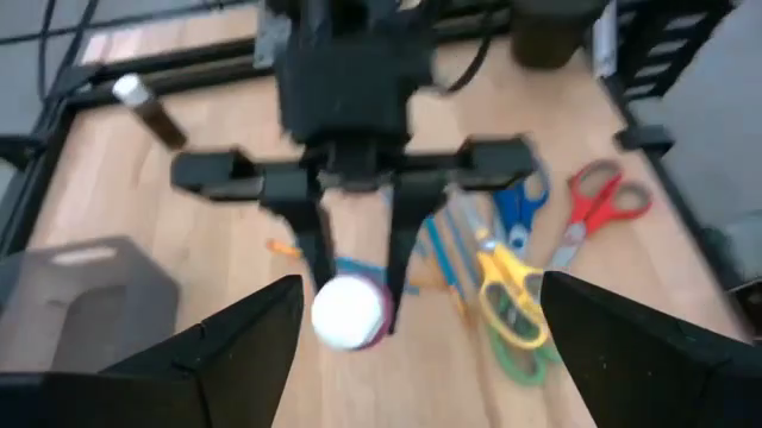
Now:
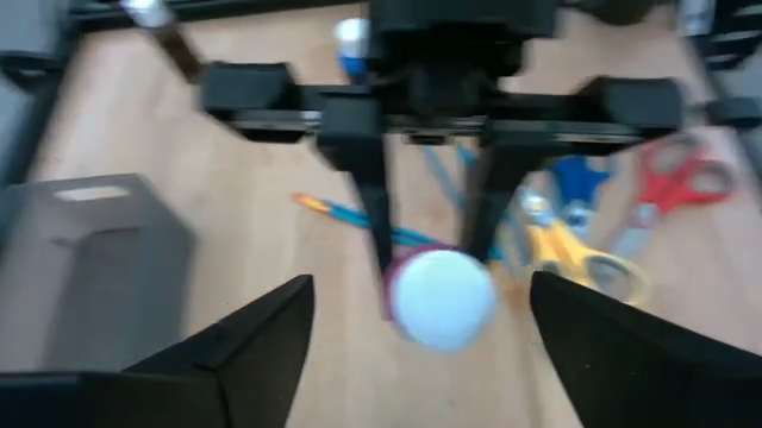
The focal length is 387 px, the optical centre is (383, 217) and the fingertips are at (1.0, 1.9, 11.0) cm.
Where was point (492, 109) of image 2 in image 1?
[399, 166]
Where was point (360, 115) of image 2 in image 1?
[294, 182]
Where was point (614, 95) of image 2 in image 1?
[477, 150]
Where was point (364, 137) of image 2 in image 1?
[296, 199]
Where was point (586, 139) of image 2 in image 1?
[475, 183]
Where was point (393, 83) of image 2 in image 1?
[316, 156]
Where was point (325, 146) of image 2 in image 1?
[269, 207]
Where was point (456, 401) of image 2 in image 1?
[424, 419]
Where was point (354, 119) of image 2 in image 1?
[289, 185]
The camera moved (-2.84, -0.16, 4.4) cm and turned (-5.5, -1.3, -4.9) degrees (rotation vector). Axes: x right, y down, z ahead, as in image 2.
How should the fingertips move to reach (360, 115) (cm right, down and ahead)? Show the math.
In image 1: (294, 182)
Lens distortion: small
Corrected for the turn = (294, 182) rotated by (5.5, 1.3, 4.9) degrees = (307, 137)
Disparity in x = 307 - 360 = -53 px
Pixels from centre = 307 - 383 = -76 px
Depth = (focal length * move right - pixels from centre * move ahead) / disparity = (387 * (-2.84) - (-76) * 4.4) / (-53) = (-1099.08 - (-334.4)) / (-53) = -764.68 / (-53) = 14.4 cm
Right of the camera = (x - centre x) * depth / focal length = (360 - 383) * 14.4 / 387 = -0.9 cm
Down from the camera = (y - centre y) * depth / focal length = (115 - 217) * 14.4 / 387 = -3.8 cm
Offset = (right, down, depth) - fingertips = (-0.9, -3.8, 14.4) - (1.0, 1.9, 11.0) = (-1.9, -5.7, 3.4) cm
Between the fingers? no
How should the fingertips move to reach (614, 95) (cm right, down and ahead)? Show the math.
In image 1: (477, 150)
Lens distortion: small
Corrected for the turn = (477, 150) rotated by (5.5, 1.3, 4.9) degrees = (496, 119)
Disparity in x = 496 - 614 = -118 px
Pixels from centre = 496 - 383 = 113 px
Depth = (focal length * move right - pixels from centre * move ahead) / disparity = (387 * (-2.84) - 113 * 4.4) / (-118) = (-1099.08 - 497.2) / (-118) = -1596.28 / (-118) = 13.5 cm
Right of the camera = (x - centre x) * depth / focal length = (614 - 383) * 13.5 / 387 = 8.1 cm
Down from the camera = (y - centre y) * depth / focal length = (95 - 217) * 13.5 / 387 = -4.3 cm
Offset = (right, down, depth) - fingertips = (8.1, -4.3, 13.5) - (1.0, 1.9, 11.0) = (7.1, -6.2, 2.5) cm
Between the fingers? no
